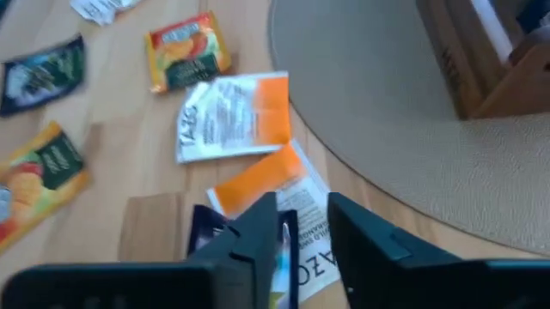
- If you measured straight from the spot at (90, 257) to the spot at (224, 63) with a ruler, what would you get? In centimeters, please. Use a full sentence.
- The spot at (90, 257) and the spot at (224, 63) sit about 15.8 centimeters from each other.
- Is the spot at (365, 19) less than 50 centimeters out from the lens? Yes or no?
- yes
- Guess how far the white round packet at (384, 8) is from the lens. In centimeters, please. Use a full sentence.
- I can't tell, because I don't see any white round packet.
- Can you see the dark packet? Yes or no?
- yes
